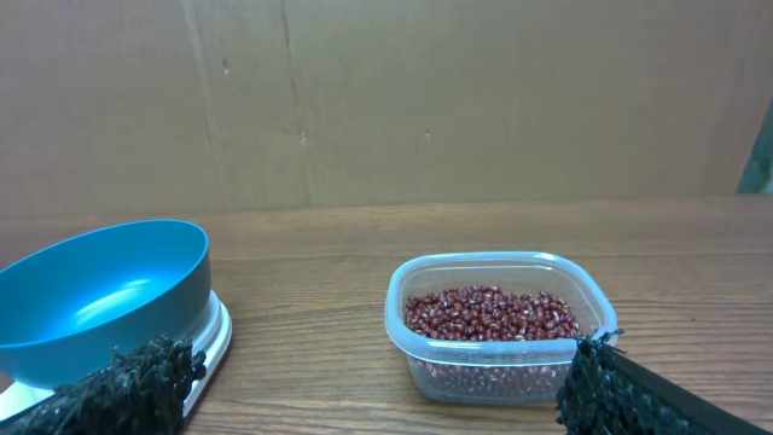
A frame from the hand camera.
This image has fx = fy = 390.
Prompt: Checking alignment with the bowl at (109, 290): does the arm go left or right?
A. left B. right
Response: A.

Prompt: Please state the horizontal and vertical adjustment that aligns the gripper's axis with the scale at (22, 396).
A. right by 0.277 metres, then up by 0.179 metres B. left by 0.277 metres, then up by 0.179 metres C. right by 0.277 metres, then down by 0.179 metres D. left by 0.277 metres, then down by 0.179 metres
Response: D.

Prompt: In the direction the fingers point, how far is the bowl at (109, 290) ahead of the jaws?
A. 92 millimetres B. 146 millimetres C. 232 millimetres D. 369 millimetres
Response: C.

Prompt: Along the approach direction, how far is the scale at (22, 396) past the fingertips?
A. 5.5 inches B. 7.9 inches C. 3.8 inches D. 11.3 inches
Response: A.

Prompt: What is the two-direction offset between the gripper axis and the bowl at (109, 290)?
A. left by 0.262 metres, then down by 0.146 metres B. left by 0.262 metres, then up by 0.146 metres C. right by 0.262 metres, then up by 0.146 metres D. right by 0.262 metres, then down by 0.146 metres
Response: A.

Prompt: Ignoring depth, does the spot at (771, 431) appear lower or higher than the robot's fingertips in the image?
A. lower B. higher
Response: A.

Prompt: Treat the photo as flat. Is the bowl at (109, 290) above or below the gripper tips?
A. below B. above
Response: B.

